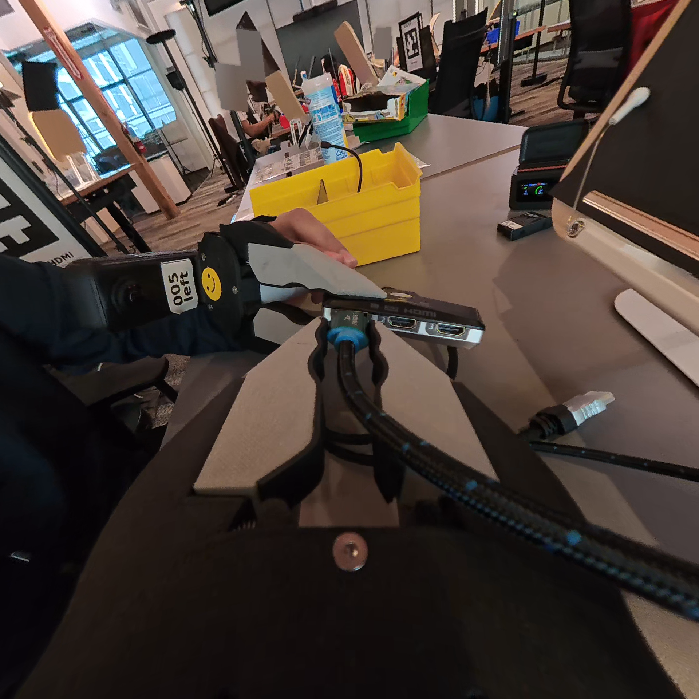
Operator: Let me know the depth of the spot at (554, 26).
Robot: About 2.21 metres.
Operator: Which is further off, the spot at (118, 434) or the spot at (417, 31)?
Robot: The spot at (417, 31) is the more distant one.
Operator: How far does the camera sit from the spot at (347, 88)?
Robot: 3.94 metres, roughly.
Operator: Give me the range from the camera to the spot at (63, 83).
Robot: 4.03 metres or so.
